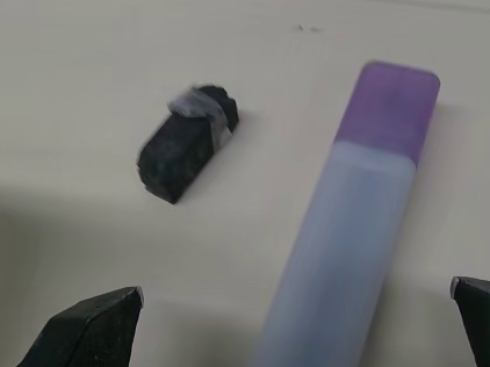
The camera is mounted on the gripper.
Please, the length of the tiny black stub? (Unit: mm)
about 43 mm
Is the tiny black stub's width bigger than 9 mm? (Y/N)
Y
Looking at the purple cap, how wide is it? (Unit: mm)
about 26 mm
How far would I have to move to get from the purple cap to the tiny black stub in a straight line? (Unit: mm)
about 64 mm
